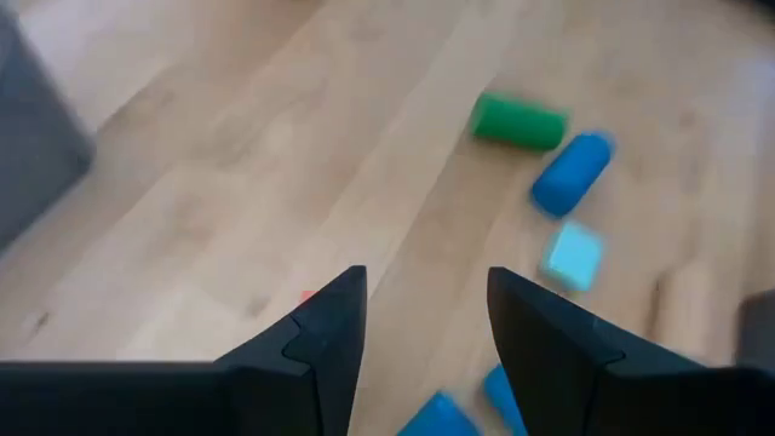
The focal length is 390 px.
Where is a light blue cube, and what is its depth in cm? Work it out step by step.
Location: (573, 256)
Endpoints: (548, 245), (599, 268)
Size in pixels = √((599 - 548)² + (268 - 245)²) = 56 px
Actual size ≈ 3.4 cm
Depth = focal length × actual size / size in pixels = 390 × 3.4 / 56 = 23.7 cm
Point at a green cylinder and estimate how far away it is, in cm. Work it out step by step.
Location: (518, 124)
Endpoints: (513, 144), (523, 100)
Size in pixels = √((523 - 513)² + (144 - 100)²) = 45 px
Actual size ≈ 3.0 cm
Depth = focal length × actual size / size in pixels = 390 × 3.0 / 45 = 26.0 cm
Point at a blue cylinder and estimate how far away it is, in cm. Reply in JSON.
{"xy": [572, 175], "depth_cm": 25.3}
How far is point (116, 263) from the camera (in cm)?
20.4
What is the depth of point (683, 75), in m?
0.360
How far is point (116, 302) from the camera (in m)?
0.198
